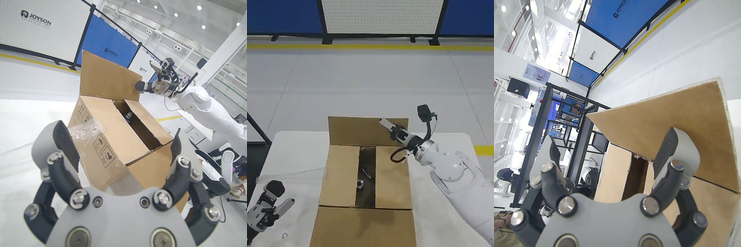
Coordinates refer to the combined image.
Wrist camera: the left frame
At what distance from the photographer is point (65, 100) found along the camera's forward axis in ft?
5.024

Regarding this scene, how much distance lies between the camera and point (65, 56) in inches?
80.46

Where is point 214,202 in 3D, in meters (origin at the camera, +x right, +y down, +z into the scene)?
(1.394, 1.216, 1.595)

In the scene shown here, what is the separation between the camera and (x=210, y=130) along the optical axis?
181.2 centimetres

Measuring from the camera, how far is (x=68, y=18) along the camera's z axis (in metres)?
1.649

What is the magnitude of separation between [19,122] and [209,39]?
7884mm

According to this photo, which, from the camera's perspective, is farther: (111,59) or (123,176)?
(111,59)

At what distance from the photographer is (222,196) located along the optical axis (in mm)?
1839

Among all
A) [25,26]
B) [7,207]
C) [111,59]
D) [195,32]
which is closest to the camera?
[7,207]

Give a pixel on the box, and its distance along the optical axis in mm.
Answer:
(95, 161), 283 mm

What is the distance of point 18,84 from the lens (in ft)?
4.176

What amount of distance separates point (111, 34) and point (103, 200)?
287.8cm

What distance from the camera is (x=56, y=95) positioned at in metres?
1.503

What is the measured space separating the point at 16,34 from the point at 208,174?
340.6 cm

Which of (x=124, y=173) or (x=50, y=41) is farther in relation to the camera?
(x=50, y=41)

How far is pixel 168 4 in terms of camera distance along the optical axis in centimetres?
505.0

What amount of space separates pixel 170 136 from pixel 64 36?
2.372 meters

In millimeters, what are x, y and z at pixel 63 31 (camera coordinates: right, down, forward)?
(-1000, -1523, 1750)
